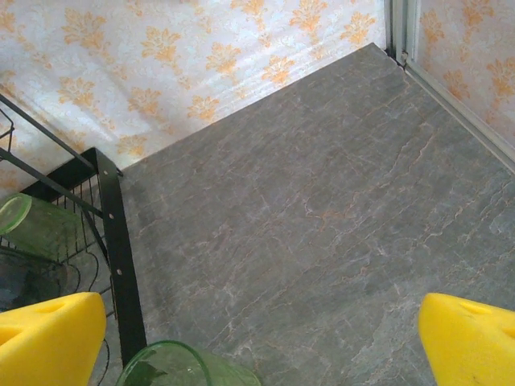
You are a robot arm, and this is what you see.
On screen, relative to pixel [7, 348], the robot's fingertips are higher.
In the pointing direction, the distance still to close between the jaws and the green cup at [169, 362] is 8.9 centimetres.
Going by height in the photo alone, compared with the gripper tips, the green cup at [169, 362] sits lower.
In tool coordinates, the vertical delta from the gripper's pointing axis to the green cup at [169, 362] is 15.0 centimetres down.
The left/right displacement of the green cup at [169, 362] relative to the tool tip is 7.0 centimetres left.
